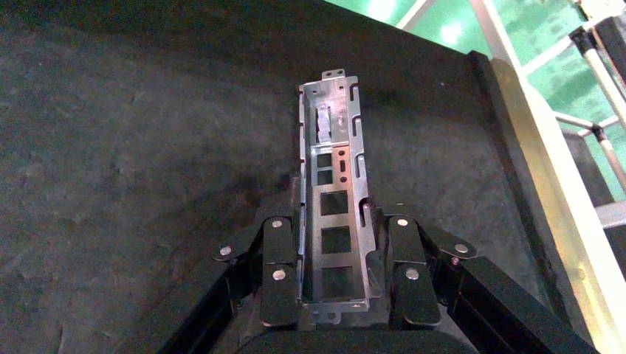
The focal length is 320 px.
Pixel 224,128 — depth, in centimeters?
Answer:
roughly 18.0 centimeters
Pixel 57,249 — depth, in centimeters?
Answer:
roughly 13.0 centimeters
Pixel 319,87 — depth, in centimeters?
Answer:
roughly 19.4 centimeters
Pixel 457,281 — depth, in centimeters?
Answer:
roughly 10.5 centimeters
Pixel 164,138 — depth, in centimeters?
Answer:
roughly 16.3 centimeters
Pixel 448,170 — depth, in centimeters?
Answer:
roughly 25.0 centimeters
